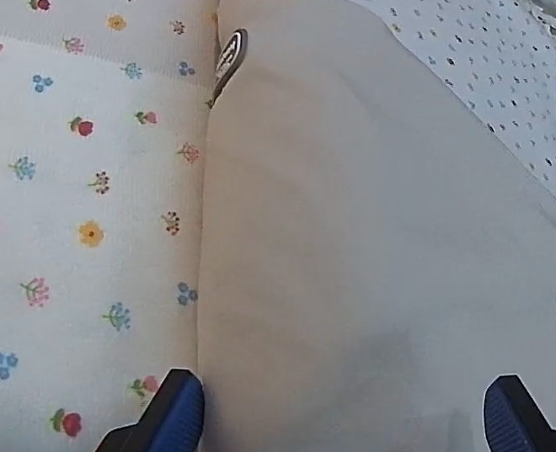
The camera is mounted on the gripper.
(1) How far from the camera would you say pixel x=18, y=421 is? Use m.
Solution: 0.113
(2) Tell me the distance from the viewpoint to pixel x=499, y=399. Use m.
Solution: 0.099
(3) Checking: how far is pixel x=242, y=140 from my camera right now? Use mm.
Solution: 165
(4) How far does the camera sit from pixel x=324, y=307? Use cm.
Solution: 14.0
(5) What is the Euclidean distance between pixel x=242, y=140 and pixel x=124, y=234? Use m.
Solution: 0.047
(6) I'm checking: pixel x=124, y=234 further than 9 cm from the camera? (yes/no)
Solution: Yes
